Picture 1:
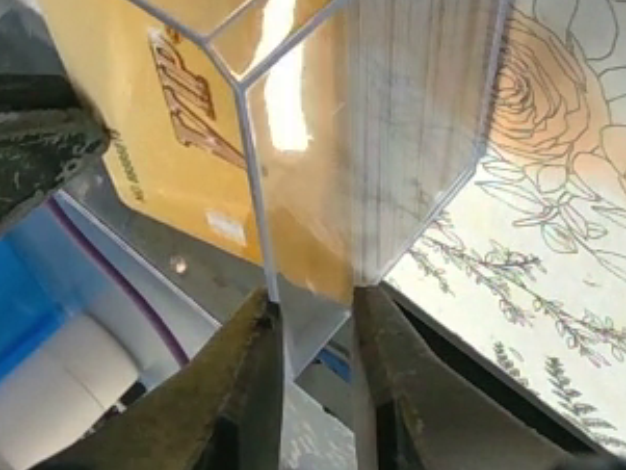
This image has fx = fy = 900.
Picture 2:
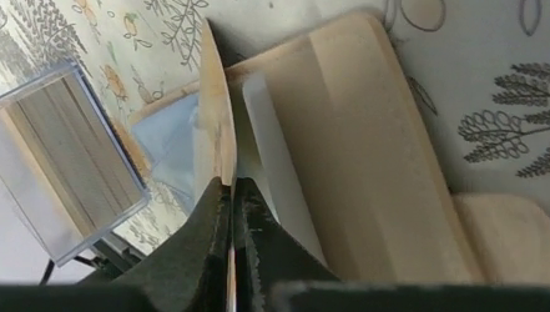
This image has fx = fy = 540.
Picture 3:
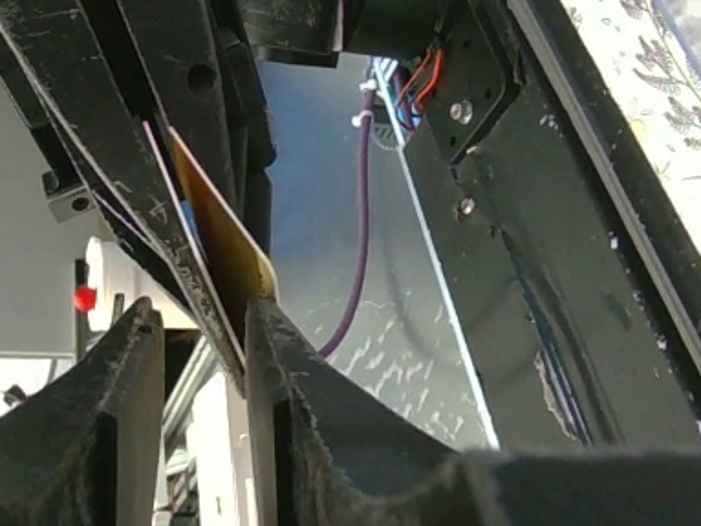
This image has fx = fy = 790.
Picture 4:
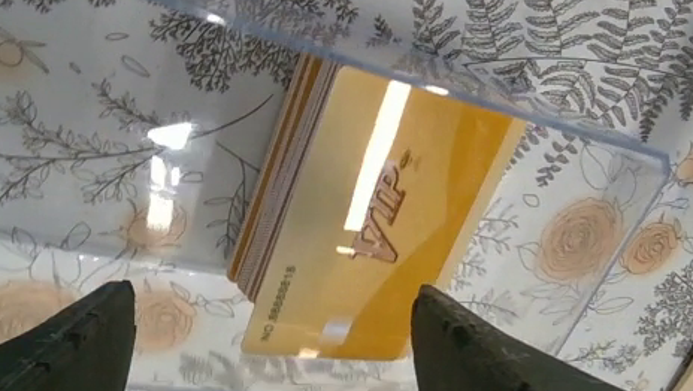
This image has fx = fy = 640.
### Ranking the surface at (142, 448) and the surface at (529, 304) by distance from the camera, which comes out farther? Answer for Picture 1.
the surface at (529, 304)

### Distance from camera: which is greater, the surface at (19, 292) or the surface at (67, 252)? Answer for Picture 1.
the surface at (19, 292)

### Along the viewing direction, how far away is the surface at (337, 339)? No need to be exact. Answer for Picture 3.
0.61 meters

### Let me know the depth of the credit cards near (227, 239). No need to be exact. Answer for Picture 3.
0.20 meters

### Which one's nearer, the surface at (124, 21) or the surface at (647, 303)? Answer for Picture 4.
the surface at (124, 21)

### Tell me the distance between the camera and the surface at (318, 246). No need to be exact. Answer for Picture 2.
0.13 meters

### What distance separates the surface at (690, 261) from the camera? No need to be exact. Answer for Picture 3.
0.34 meters

